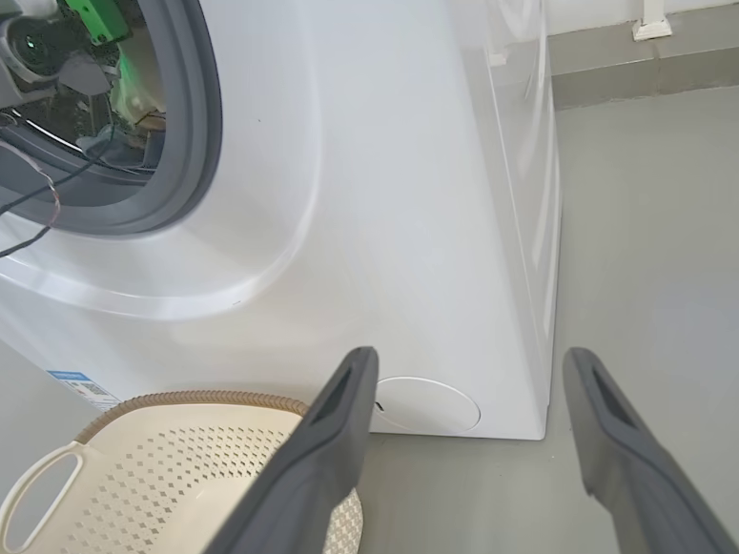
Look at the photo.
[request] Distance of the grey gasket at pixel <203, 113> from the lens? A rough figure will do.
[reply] About 0.28 metres
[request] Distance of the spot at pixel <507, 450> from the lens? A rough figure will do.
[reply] About 0.42 metres
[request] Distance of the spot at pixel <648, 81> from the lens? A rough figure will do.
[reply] About 0.81 metres
